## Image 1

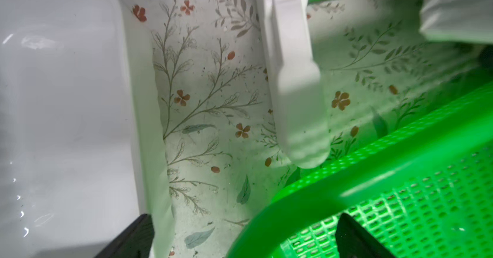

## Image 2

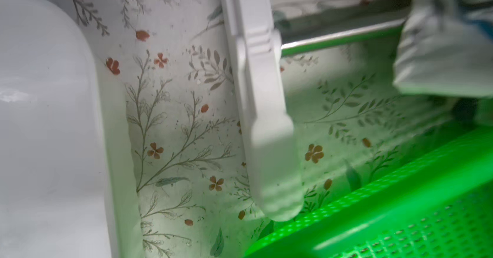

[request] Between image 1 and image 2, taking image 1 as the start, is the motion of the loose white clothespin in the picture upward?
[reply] No.
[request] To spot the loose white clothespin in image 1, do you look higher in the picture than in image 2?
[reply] Yes.
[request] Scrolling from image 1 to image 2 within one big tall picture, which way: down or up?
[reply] Up.
